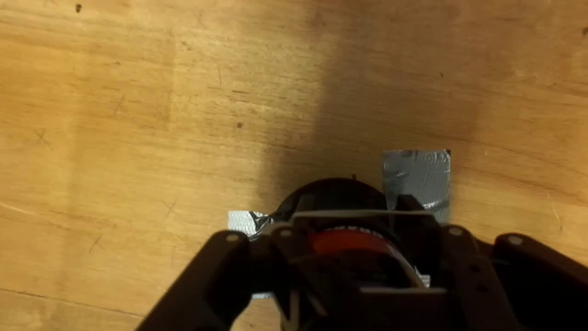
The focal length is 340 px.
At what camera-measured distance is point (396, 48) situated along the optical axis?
233 mm

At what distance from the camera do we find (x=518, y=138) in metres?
0.24

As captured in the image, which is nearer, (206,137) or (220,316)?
(220,316)

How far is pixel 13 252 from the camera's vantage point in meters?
0.27

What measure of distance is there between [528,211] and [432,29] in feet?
0.48

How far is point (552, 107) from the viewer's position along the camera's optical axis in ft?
0.77

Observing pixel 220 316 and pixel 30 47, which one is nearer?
pixel 220 316

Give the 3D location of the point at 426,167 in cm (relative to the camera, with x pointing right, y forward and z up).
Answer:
(9.4, 24.1, 0.0)

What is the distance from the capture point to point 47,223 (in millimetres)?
260

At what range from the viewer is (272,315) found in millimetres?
261

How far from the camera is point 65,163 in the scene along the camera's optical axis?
0.831 feet

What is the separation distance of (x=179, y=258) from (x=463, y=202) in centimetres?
21.5

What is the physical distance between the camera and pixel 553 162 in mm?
237

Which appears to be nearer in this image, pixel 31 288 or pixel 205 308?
pixel 205 308

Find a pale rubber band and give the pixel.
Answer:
(348, 214)

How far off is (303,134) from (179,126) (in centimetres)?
9.0

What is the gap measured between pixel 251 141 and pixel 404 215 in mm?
131

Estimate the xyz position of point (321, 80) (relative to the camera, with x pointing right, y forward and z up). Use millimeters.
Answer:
(18, 238, 62)
